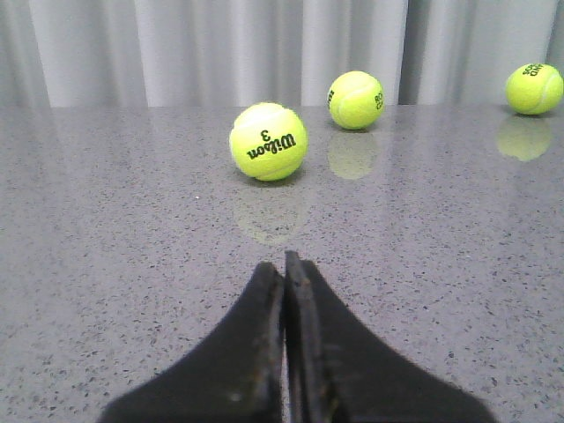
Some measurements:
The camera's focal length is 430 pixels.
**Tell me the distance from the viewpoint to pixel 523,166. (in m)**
0.407 meters

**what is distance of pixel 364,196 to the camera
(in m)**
0.359 meters

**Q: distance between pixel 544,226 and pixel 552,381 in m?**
0.150 meters

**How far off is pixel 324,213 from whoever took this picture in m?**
0.335 meters

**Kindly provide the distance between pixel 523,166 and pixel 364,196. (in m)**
0.166 meters

